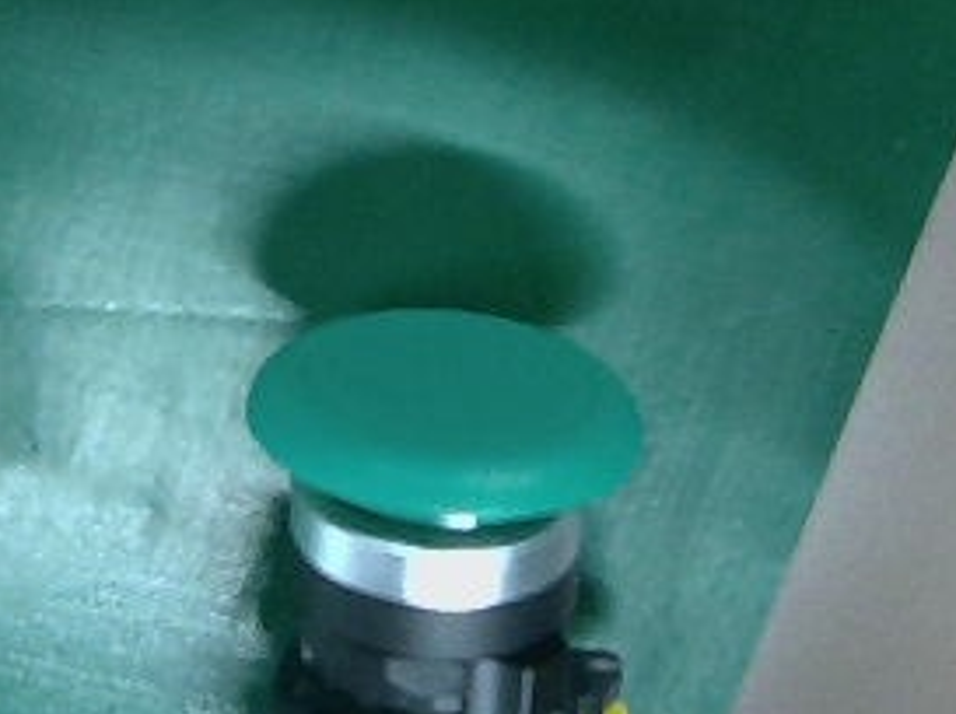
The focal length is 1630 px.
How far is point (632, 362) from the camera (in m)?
0.172
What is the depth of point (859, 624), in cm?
26.8
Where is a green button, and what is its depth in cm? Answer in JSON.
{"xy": [439, 418], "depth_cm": 15.6}
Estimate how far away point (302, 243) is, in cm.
16.6
